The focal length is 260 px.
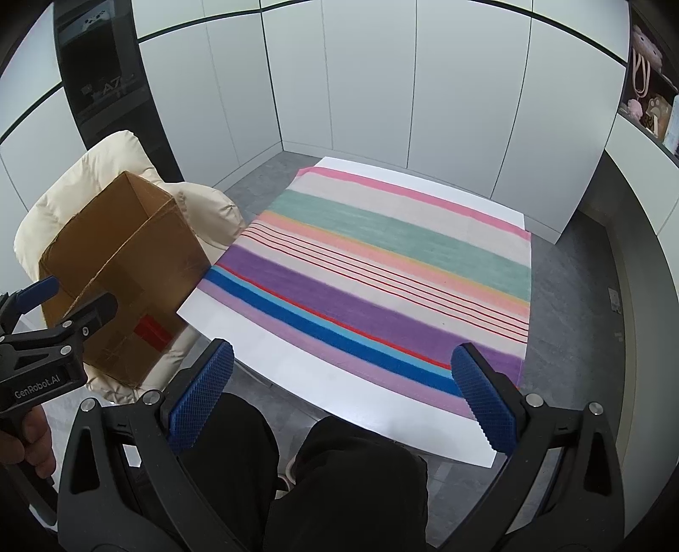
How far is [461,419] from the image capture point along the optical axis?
0.885 feet

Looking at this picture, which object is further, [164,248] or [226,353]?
[164,248]

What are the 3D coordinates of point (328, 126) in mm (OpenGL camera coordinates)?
(-68, 809, -1348)

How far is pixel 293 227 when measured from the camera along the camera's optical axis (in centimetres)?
49.8

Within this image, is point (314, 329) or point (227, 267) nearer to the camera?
point (314, 329)

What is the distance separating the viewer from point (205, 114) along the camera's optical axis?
104.2cm

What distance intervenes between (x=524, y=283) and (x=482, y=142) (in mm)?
862

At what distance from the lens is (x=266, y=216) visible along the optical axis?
52.1cm

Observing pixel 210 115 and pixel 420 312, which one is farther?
pixel 210 115

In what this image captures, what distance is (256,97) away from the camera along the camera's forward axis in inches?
49.42

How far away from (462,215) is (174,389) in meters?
0.558

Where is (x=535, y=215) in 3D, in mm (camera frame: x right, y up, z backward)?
(965, 260, -1009)

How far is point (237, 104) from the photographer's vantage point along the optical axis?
1.175 m

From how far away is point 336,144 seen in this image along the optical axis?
4.644ft

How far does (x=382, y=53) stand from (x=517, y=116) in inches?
25.39

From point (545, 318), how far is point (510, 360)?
0.758 m

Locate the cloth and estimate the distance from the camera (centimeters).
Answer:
(382, 271), 42.4 centimeters

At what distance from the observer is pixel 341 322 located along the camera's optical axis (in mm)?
372

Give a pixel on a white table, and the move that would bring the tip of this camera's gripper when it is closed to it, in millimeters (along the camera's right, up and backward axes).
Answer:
(297, 374), offset (-59, -106, -198)
